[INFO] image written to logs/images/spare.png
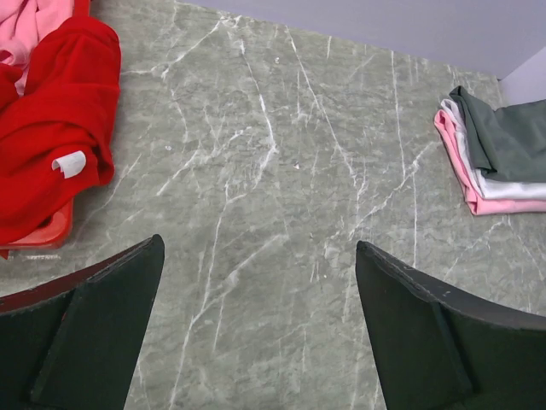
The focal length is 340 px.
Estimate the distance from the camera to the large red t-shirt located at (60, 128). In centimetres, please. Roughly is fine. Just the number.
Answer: 29
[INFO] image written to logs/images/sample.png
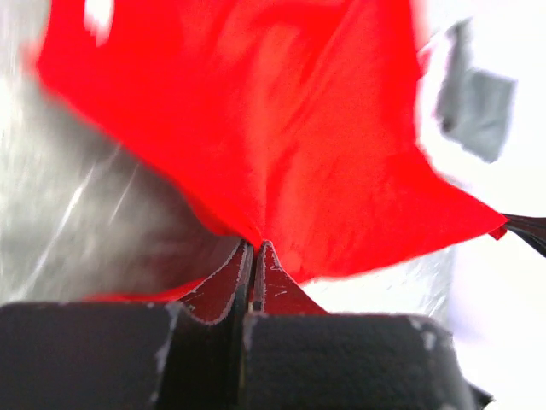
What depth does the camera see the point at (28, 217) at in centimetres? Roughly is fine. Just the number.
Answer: 23
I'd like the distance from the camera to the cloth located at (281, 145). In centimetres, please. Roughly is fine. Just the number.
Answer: 36
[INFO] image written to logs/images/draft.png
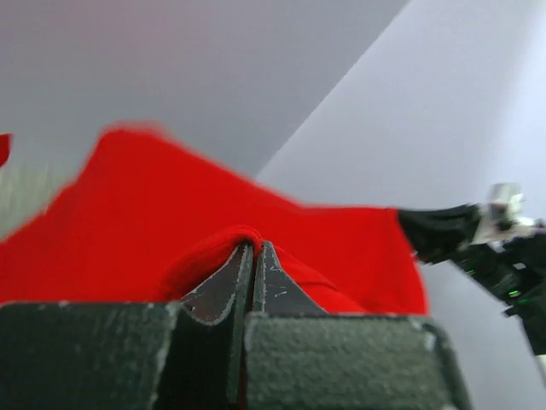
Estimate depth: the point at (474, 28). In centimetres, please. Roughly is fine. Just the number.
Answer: 78
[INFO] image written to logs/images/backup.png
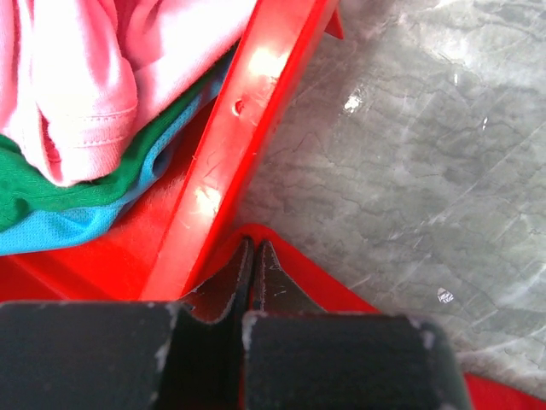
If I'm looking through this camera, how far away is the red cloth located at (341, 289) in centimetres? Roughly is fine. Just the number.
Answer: 16
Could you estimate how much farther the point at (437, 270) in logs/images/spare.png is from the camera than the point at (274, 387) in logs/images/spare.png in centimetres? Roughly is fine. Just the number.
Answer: 15
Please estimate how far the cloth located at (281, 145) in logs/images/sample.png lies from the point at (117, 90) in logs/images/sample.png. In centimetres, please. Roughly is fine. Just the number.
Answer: 17
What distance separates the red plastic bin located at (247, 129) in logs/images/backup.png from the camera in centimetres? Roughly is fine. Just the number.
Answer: 9
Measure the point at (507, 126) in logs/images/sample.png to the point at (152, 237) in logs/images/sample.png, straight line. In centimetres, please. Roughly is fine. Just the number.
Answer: 75
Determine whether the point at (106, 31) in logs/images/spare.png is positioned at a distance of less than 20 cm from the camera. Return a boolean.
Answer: False
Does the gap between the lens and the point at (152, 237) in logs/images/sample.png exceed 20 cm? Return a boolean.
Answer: True
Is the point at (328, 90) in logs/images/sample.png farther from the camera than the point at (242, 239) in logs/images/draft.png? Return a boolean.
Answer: True
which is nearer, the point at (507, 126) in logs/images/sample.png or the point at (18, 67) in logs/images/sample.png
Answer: point at (18, 67) in logs/images/sample.png
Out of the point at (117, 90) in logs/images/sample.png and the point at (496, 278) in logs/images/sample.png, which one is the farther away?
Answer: point at (496, 278) in logs/images/sample.png
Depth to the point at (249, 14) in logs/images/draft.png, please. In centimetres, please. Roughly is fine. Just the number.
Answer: 65
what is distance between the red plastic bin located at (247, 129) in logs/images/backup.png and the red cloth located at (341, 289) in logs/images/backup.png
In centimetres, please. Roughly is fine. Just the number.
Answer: 10
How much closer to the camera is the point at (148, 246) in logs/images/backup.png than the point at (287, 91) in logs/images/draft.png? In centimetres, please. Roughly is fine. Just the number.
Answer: 70
